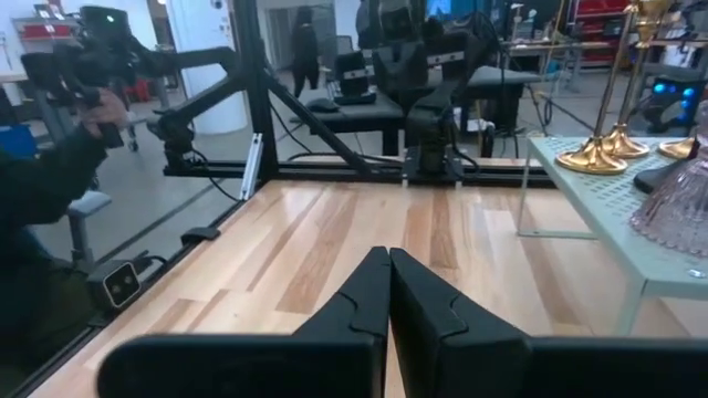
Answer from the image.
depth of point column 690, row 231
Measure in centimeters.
23.4 cm
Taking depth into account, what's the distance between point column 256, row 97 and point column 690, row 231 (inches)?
27.6 in
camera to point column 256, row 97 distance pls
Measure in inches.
29.2 in
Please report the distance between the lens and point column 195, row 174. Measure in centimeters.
85.7 cm
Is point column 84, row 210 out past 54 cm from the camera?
yes
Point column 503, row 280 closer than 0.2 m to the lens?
no
